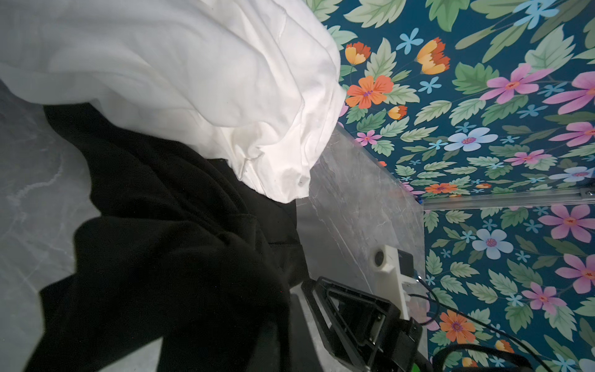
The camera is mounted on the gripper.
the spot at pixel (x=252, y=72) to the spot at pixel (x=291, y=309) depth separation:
7.5 cm
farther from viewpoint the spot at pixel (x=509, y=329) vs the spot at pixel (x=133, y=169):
the spot at pixel (x=509, y=329)
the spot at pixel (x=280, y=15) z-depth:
17.5 cm
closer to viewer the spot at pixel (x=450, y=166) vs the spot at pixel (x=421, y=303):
the spot at pixel (x=450, y=166)
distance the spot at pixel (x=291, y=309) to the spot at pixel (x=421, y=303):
76.5 cm
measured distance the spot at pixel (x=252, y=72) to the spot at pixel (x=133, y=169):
10.6 cm
